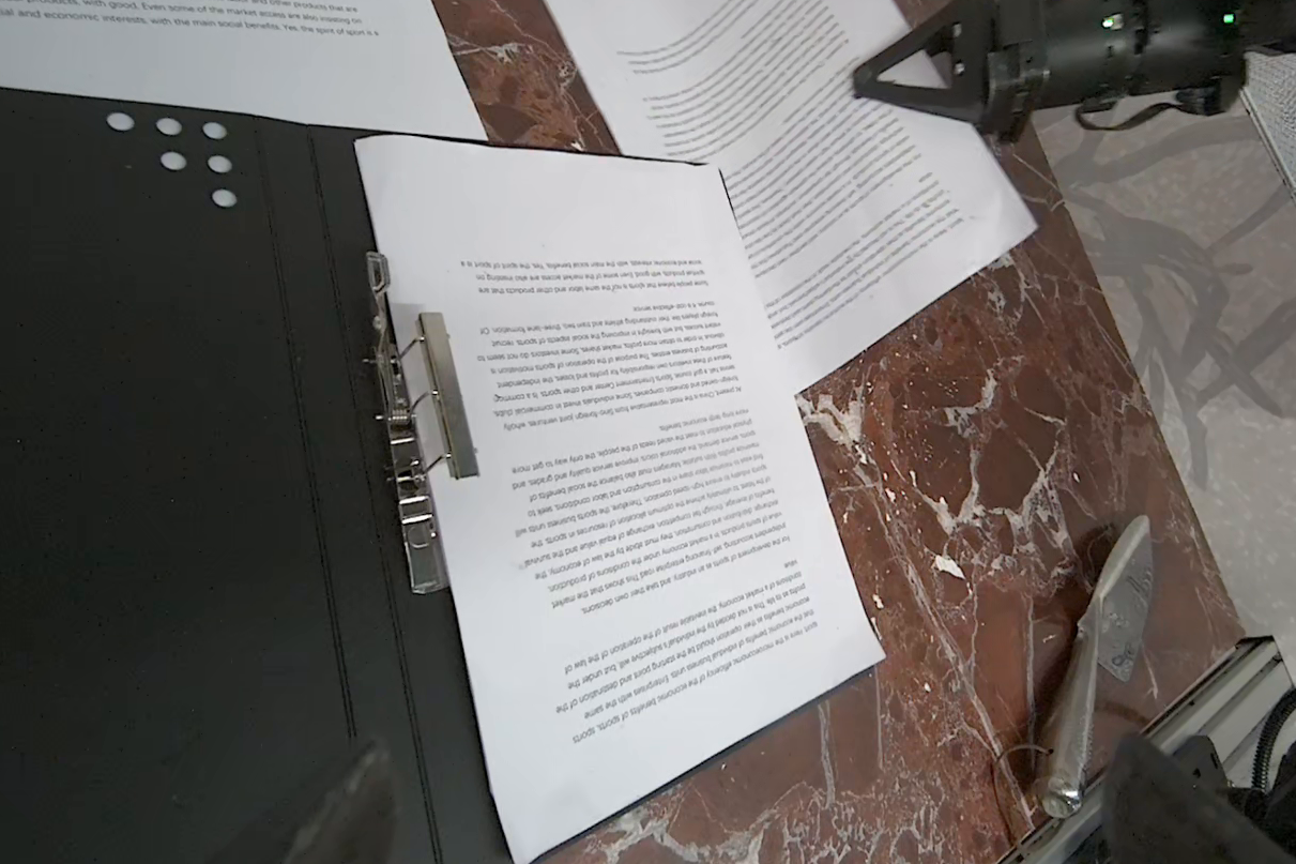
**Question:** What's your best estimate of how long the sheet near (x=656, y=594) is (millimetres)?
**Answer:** about 299 millimetres

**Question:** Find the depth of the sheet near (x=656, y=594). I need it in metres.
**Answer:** about 0.341 metres

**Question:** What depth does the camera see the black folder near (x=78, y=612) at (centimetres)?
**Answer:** about 22.4 centimetres

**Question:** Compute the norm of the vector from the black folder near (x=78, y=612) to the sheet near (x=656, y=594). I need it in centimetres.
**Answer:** about 20.5 centimetres

